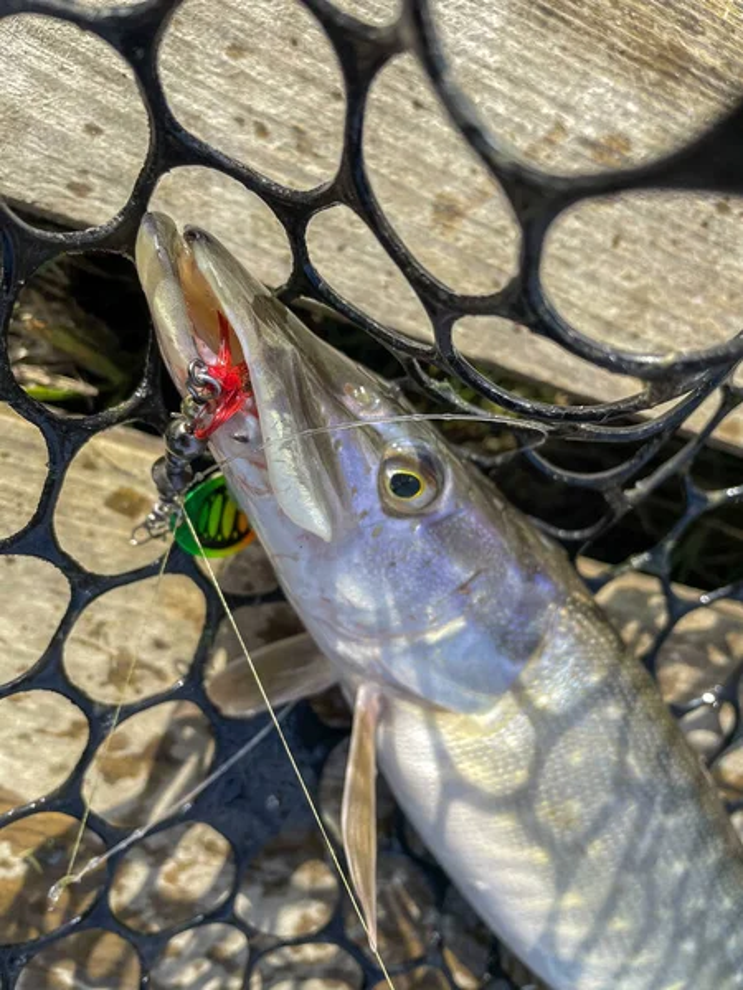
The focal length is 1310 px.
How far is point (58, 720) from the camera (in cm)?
38.4
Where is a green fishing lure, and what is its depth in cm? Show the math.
Pixel: (212, 522)
Opposite edges: (202, 482), (222, 556)
Apparent span = √((222 - 202)² + (556 - 482)²) = 77 px
Actual span ≈ 2.0 cm
Distance from the camera = focal length · actual span / apparent span = 1310 · 2.0 / 77 = 34.0 cm
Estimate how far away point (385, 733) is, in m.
0.346
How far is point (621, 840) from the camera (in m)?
0.348
